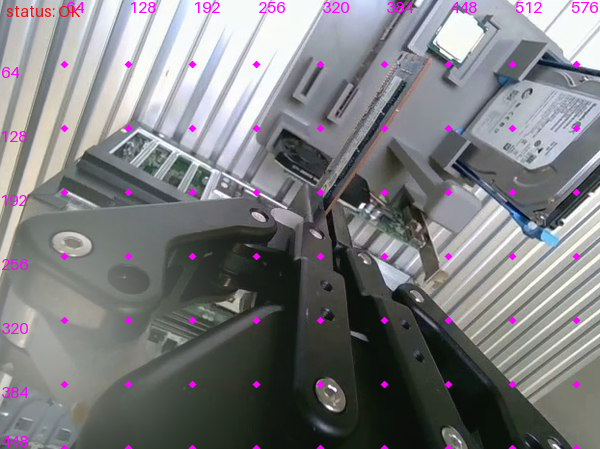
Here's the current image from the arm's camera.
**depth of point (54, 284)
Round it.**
Looking through the camera, point (54, 284) is about 6 cm away.

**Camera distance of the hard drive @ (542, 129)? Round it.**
From the viewpoint of this photo, the hard drive @ (542, 129) is 28 cm away.

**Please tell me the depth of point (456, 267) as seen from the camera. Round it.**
The range from the camera to point (456, 267) is 46 cm.

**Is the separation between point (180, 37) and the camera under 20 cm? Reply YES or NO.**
NO

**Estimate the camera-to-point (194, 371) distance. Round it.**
The z-distance from the camera to point (194, 371) is 6 cm.

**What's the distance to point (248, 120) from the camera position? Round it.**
Point (248, 120) has a depth from the camera of 36 cm.

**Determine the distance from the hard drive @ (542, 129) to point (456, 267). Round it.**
The vector from the hard drive @ (542, 129) to point (456, 267) has a length of 21 cm.

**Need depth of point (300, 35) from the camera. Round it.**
Looking through the camera, point (300, 35) is about 33 cm away.

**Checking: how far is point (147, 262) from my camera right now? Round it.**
The z-distance from the camera to point (147, 262) is 7 cm.

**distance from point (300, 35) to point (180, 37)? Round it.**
As the crow flies, point (300, 35) to point (180, 37) is 10 cm.

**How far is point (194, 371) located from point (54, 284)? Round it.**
Measured in 3D, the distance from point (194, 371) to point (54, 284) is 3 cm.

